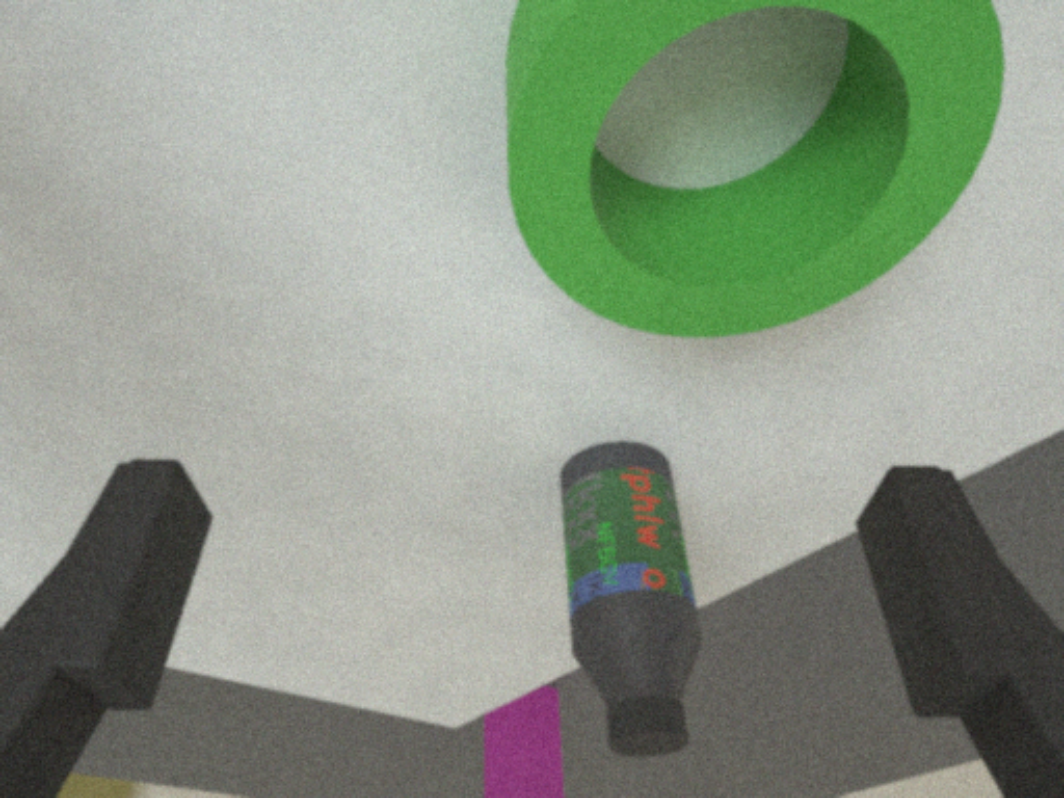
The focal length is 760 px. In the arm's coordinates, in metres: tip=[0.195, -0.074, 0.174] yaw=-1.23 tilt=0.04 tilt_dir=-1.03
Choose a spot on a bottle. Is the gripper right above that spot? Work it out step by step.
Bottle: pixel (630, 593)
Spot straight below the gripper: (520, 167)
Offset right in the image ≈ 0.040 m
Offset up in the image ≈ -0.172 m
Image right, in the arm's axes = (cos(yaw), sin(yaw)) = (cos(-1.23), sin(-1.23)) = (0.334, -0.942)
Image up, in the arm's axes = (-sin(yaw), cos(yaw)) = (0.942, 0.334)
Move = offset right × image right + offset up × image up = 0.040 × (0.334, -0.942) + (-0.172) × (0.942, 0.334) = (-0.149, -0.095) m
New position = tip + move = (0.195, -0.074) + (-0.149, -0.095) = (0.046, -0.169) m
Distance to move = √((-0.149)² + (-0.095)²) = 0.177 m
Lined up (within 0.02 m)? 0.177 ≥ 0.02, so no
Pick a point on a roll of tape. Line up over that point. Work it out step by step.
Roll of tape: pixel (765, 217)
Spot straight below the gripper: (520, 167)
Offset right in the image ≈ 0.073 m
Offset up in the image ≈ -0.034 m
Image right, in the arm's axes = (cos(yaw), sin(yaw)) = (cos(-1.23), sin(-1.23)) = (0.334, -0.942)
Image up, in the arm's axes = (-sin(yaw), cos(yaw)) = (0.942, 0.334)
Move = offset right × image right + offset up × image up = 0.073 × (0.334, -0.942) + (-0.034) × (0.942, 0.334) = (-0.008, -0.080) m
New position = tip + move = (0.195, -0.074) + (-0.008, -0.080) = (0.187, -0.154) m
Distance to move = √((-0.008)² + (-0.080)²) = 0.080 m
Already lined up (within 0.02 m)? 0.080 ≥ 0.02, so no
